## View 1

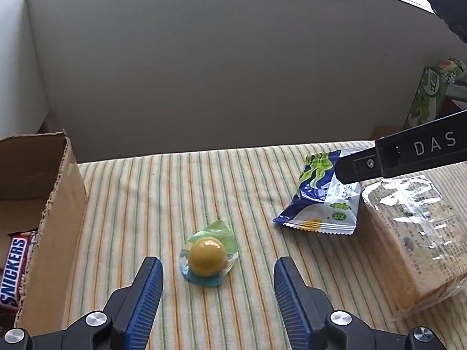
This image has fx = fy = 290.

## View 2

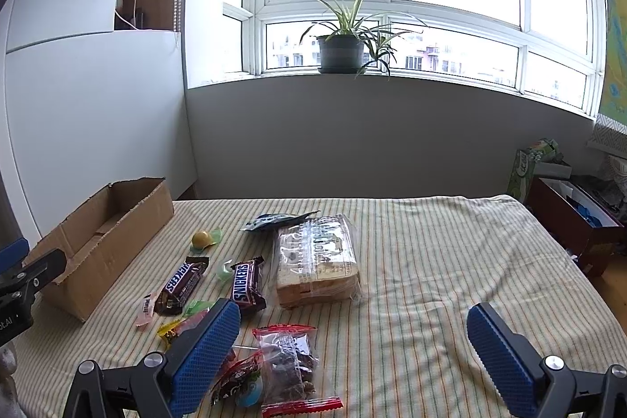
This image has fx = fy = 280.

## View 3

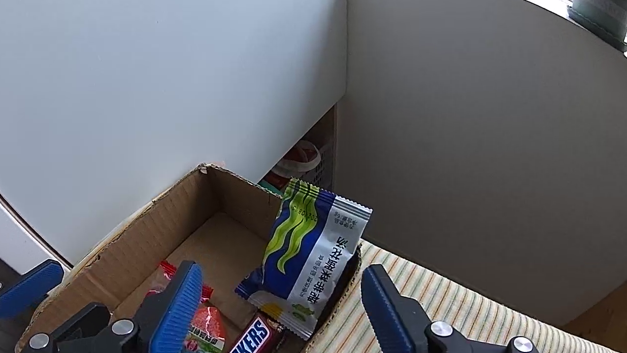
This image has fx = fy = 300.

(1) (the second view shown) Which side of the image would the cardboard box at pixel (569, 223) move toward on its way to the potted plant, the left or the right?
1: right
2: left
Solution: 2: left
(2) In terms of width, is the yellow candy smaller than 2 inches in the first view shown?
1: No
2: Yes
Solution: 2: Yes
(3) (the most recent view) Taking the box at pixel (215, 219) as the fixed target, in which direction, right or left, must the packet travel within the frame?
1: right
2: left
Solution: 2: left
